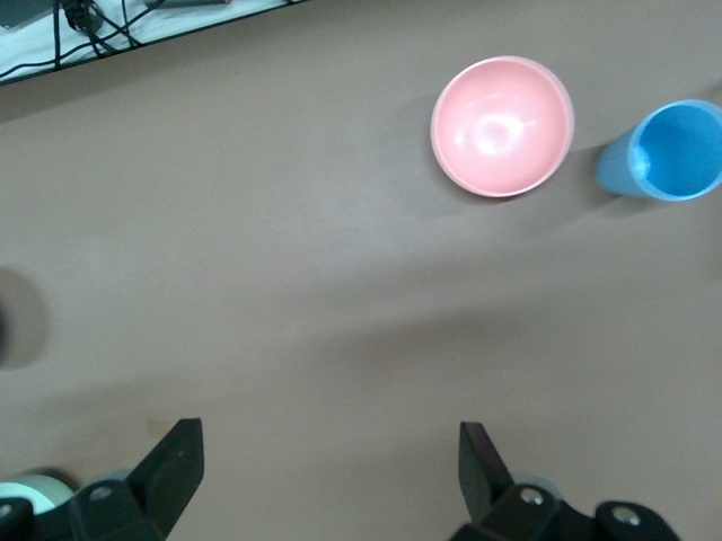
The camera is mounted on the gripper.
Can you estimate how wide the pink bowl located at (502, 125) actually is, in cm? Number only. 13.9
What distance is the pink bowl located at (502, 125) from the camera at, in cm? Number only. 47.0
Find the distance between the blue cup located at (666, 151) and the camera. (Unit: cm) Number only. 43.1
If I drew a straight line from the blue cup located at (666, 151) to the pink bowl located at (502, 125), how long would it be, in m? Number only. 0.161
